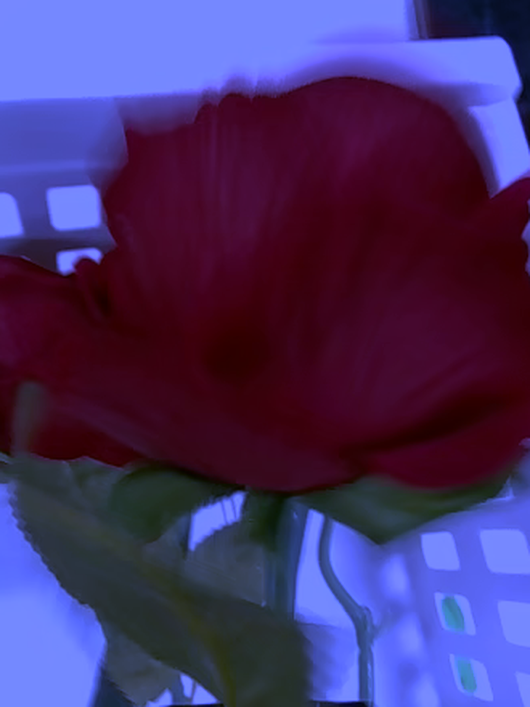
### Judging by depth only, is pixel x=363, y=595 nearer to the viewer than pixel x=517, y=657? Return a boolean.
False

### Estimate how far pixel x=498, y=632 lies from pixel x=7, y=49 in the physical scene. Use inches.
12.5 inches.

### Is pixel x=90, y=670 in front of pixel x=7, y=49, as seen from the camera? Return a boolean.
True

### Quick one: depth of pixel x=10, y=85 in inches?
6.1 inches.

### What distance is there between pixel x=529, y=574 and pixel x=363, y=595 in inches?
3.0 inches.

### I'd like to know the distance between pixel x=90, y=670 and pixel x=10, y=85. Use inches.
7.6 inches.

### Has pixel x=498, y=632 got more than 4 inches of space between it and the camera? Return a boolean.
True

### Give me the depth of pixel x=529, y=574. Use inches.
7.9 inches.

